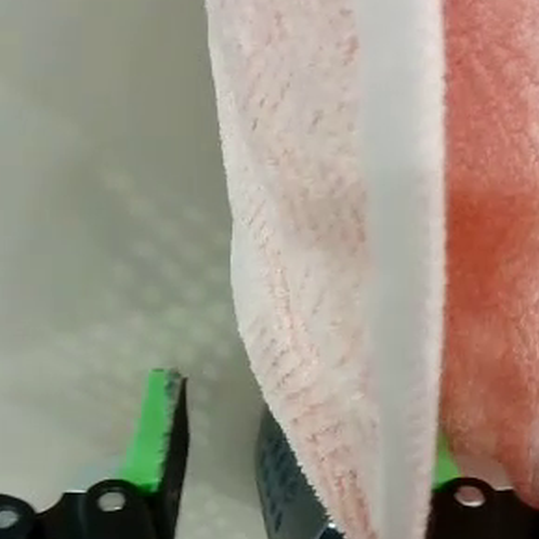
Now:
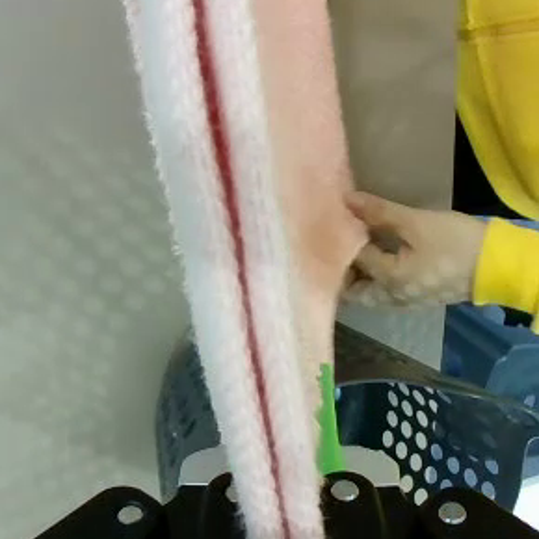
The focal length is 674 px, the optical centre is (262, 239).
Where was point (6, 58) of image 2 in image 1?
[117, 74]
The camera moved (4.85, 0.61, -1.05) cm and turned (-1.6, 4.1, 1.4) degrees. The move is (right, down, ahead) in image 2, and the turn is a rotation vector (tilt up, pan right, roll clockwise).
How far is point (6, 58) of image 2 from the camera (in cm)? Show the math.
In image 1: (117, 74)
Lens distortion: too large to triangulate
Estimated depth ≈ 44.7 cm
